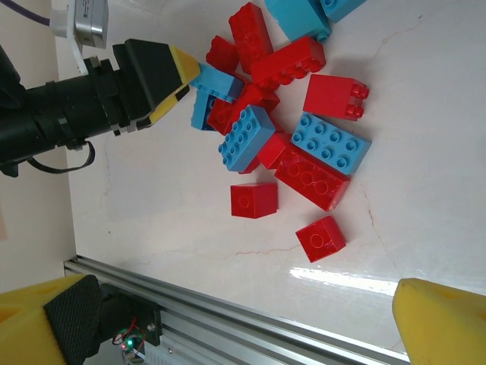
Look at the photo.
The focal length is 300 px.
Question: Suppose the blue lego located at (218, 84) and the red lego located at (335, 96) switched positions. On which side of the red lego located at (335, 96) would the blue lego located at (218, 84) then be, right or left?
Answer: Right

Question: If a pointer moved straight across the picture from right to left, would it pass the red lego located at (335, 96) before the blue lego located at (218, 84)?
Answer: Yes

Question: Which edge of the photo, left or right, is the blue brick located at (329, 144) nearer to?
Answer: Right

